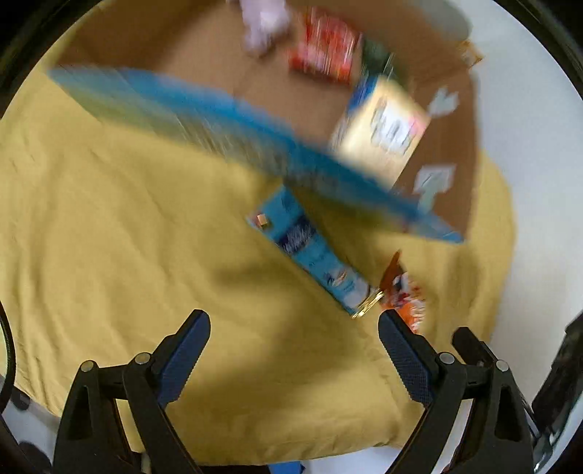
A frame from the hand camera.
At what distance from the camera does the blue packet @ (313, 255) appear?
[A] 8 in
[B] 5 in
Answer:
A
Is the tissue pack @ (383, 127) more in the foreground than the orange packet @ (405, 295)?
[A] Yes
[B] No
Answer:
A
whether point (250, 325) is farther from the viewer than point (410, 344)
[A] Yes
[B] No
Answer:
A
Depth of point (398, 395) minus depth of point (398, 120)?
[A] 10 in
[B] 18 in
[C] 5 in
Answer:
C
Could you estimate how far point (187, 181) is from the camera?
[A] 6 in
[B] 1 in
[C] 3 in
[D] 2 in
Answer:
A
